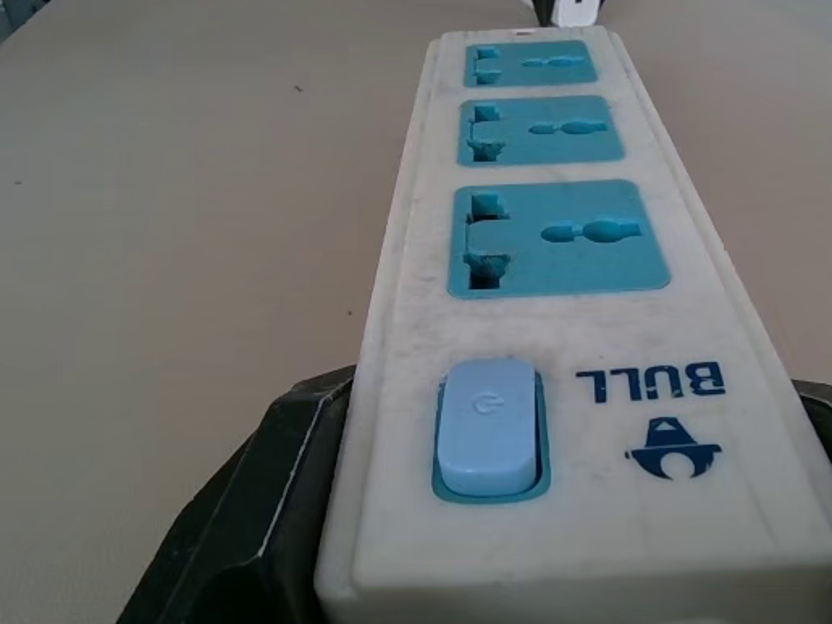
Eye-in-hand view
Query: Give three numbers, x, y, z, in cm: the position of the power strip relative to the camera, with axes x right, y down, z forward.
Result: (0.8, 1.6, 7.0)
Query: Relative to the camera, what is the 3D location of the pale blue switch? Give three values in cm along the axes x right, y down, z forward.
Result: (-0.2, 1.0, 7.1)
